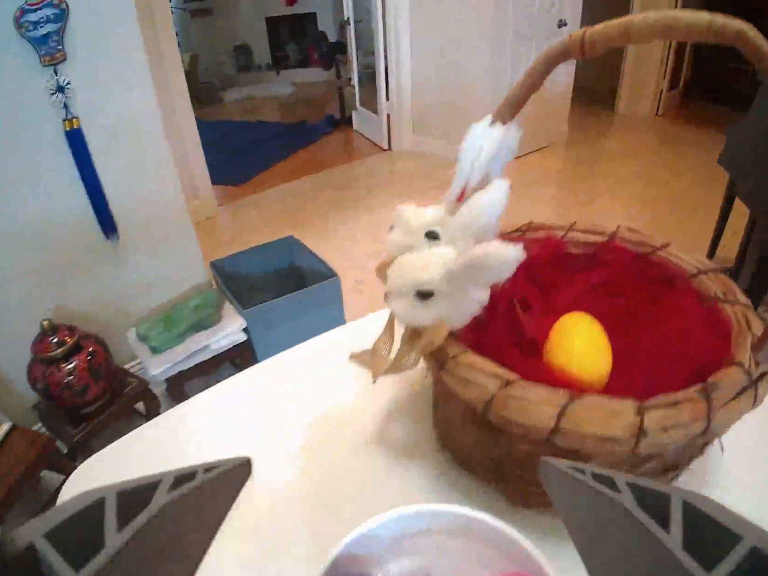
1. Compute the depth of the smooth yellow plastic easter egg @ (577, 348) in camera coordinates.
25.4 cm
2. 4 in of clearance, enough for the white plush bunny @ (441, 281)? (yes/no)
yes
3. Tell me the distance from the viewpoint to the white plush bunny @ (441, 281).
24.3 cm
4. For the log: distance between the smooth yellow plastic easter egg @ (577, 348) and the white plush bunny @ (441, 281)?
8.8 cm
